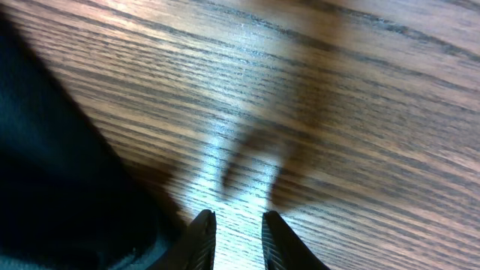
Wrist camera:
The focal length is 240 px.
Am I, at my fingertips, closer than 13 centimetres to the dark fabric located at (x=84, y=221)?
Yes
